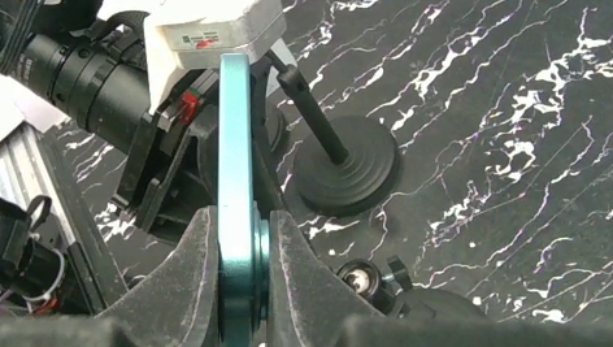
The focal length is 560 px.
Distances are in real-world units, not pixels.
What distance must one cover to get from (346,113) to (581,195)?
0.24m

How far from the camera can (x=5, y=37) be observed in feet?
0.93

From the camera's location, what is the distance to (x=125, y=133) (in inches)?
11.48

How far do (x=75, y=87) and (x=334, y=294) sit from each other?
0.24 meters

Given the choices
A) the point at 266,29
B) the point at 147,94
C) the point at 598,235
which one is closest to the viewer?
the point at 266,29

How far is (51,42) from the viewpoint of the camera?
0.28m

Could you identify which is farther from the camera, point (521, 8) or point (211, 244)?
point (521, 8)

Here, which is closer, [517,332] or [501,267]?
[517,332]

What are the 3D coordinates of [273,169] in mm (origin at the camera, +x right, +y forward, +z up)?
(-21, 342, 3)

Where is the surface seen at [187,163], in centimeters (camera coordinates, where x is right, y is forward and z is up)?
(-6.1, 28.3, 0.5)

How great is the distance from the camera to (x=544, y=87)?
1.789 feet

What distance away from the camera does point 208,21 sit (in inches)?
8.77

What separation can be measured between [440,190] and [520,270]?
10.1cm

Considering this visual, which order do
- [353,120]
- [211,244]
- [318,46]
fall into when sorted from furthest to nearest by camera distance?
1. [318,46]
2. [353,120]
3. [211,244]

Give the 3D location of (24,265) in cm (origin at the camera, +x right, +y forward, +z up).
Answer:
(-31.6, 60.3, -10.3)

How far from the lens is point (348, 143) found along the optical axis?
58.2 cm

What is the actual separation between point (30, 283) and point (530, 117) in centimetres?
55.2

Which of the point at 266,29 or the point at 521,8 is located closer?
the point at 266,29

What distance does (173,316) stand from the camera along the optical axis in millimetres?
79

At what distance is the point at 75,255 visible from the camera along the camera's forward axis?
26.48 inches

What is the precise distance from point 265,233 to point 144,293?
0.04 meters

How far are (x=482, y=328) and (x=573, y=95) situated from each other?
551 millimetres

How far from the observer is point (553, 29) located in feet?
1.88
